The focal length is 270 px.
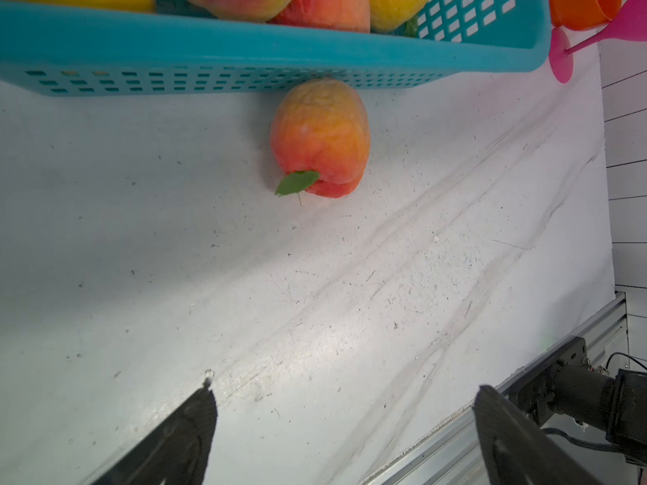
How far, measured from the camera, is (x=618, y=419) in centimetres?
28.7

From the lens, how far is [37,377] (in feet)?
0.491

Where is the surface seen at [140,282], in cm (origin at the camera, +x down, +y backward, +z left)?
(2.3, -16.9, 10.9)

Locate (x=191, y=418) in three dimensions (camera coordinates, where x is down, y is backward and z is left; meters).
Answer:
(0.050, -0.084, 0.040)

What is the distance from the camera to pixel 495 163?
0.323m

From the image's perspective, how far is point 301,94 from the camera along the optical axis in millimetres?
157

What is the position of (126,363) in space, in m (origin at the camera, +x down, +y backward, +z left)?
(0.067, -0.166, 0.116)

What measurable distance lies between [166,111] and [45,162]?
0.215 ft

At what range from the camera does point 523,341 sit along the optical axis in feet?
1.144

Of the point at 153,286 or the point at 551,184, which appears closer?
the point at 153,286

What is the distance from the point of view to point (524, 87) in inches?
13.83

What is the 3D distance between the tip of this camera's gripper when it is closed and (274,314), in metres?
0.116

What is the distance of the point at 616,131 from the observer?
1.567 feet

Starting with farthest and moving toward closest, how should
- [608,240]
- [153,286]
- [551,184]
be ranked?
[608,240] > [551,184] > [153,286]

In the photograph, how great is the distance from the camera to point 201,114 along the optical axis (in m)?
0.183

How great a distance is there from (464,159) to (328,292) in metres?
0.212

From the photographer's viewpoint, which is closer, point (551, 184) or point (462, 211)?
point (462, 211)

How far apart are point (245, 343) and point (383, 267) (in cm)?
13.1

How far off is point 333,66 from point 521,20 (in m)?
0.188

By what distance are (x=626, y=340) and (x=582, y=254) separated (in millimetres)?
246

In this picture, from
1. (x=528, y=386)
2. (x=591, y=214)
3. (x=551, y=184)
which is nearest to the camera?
(x=528, y=386)

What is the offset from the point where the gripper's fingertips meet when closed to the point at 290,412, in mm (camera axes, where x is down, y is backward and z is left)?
(71, -114, 29)

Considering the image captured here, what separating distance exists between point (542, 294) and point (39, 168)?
0.520 metres

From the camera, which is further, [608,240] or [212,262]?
[608,240]

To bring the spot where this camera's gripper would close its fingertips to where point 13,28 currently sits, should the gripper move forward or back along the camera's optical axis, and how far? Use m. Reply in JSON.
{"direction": "back", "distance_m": 0.024}

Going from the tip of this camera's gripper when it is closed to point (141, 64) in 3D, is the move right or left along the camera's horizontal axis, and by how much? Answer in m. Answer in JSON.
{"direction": "left", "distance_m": 0.060}

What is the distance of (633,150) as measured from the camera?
463 mm
